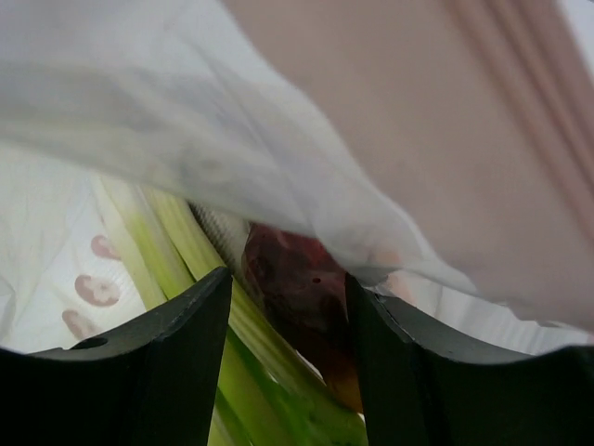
* **point (390, 359) or point (368, 410) farther away:** point (368, 410)
* **camera depth of point (432, 338):** 3.1 inches
* **closer to camera (point (451, 358) vs point (202, 431)):** point (451, 358)
* **depth at point (416, 397):** 2.7 inches
* **point (26, 362) depth (from camera):** 1.5 inches
